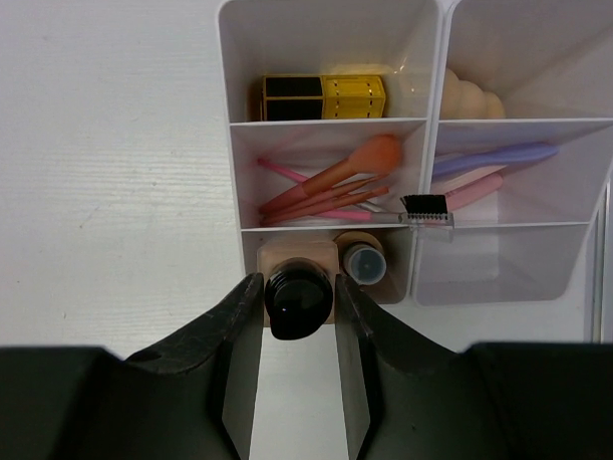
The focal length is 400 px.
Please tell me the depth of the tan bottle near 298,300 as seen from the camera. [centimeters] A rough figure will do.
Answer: 13 cm.
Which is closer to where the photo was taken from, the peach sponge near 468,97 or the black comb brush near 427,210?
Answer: The black comb brush.
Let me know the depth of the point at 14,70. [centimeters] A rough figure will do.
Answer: 28 cm.
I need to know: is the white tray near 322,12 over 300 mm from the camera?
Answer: No.
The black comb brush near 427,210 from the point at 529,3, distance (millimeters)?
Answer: 97 mm.
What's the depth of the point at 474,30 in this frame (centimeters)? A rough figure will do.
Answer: 19 cm.
